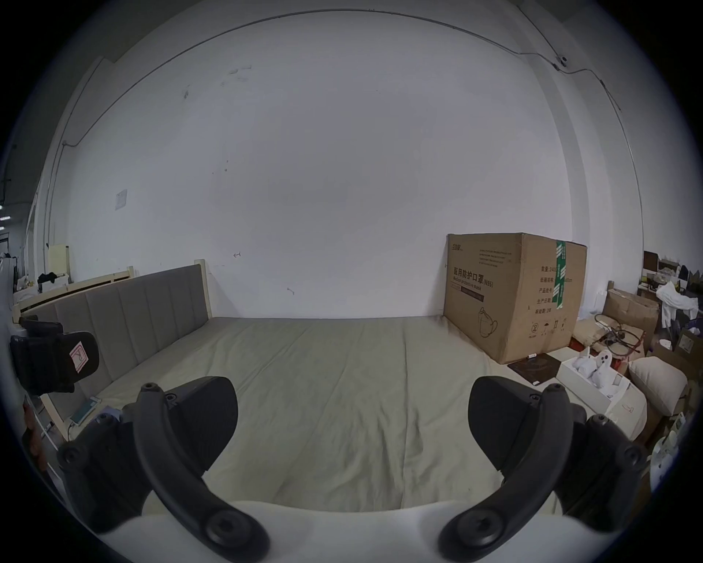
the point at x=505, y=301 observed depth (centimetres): 63.1
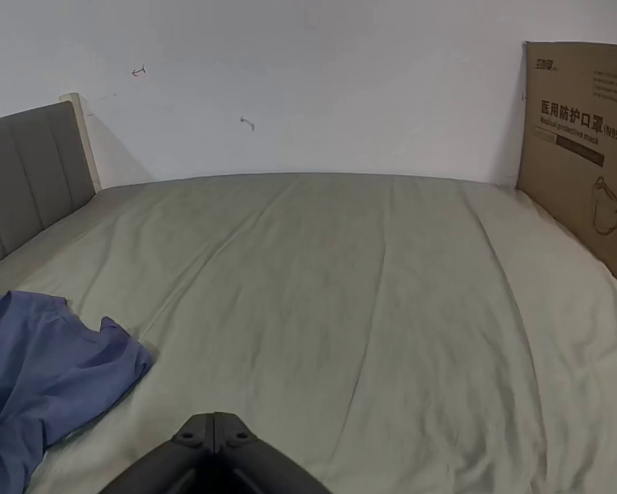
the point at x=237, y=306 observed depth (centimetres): 41.6
